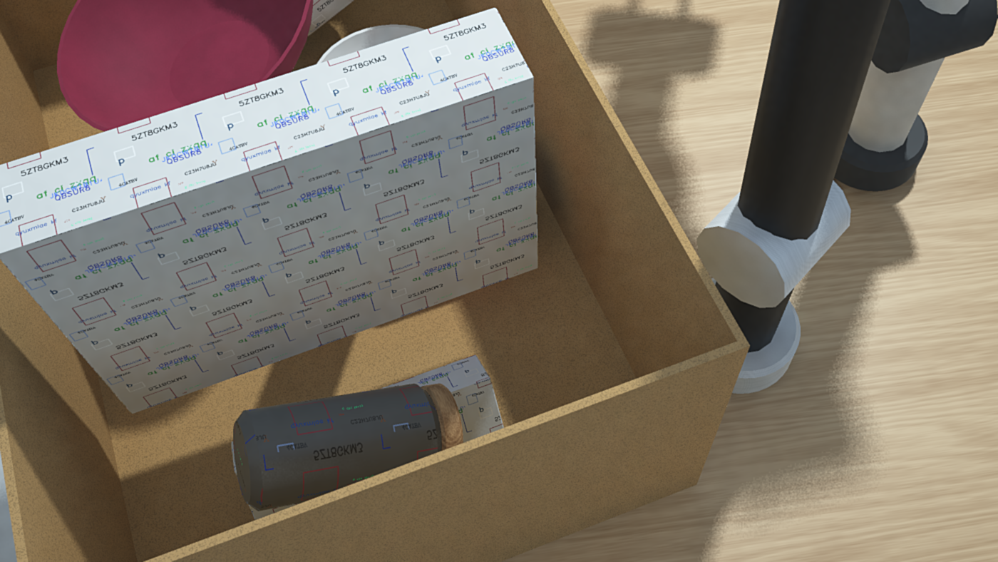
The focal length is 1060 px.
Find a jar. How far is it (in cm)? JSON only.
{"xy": [338, 441], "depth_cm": 66.6}
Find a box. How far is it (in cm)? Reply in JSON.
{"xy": [282, 211], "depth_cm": 58.6}
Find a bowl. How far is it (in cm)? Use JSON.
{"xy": [172, 53], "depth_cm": 80.3}
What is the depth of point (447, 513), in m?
0.630
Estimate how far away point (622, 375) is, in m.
0.822
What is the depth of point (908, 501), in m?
0.769
